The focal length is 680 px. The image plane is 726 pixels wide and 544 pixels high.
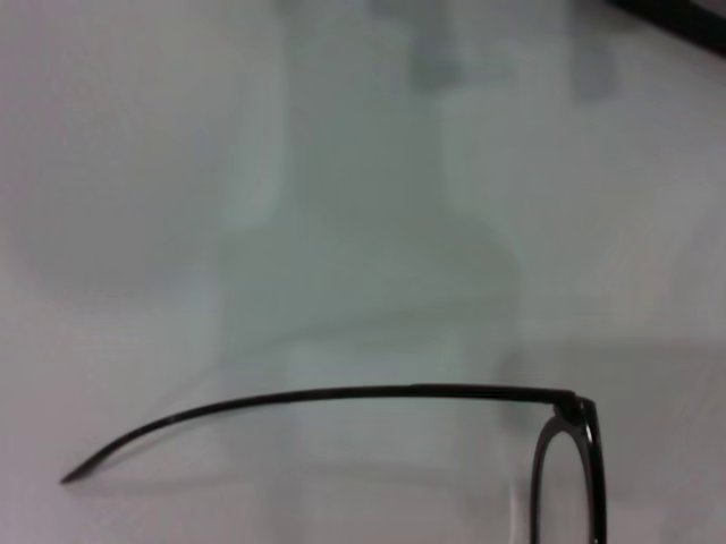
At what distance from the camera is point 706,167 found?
0.236m

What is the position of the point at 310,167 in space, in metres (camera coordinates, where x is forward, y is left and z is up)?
(0.217, 0.019, 0.034)

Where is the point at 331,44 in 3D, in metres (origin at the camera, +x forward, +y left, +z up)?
(0.225, 0.013, 0.075)

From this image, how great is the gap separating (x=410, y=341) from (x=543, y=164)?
0.074m

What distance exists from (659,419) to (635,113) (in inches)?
4.03

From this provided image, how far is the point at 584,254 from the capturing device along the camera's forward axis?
226 mm

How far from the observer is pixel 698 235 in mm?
232

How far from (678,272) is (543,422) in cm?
6.8

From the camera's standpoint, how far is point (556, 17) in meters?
0.238

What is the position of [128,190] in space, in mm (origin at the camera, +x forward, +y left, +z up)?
(210, 74, 25)

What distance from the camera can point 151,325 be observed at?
20.6 cm

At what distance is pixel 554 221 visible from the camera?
8.89 inches

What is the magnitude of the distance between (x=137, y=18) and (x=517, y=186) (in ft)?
0.433

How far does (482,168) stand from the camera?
0.739ft

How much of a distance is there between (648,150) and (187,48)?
0.155m

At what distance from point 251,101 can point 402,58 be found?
52 mm

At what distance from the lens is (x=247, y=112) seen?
0.218 m

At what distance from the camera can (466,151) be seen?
0.740 ft
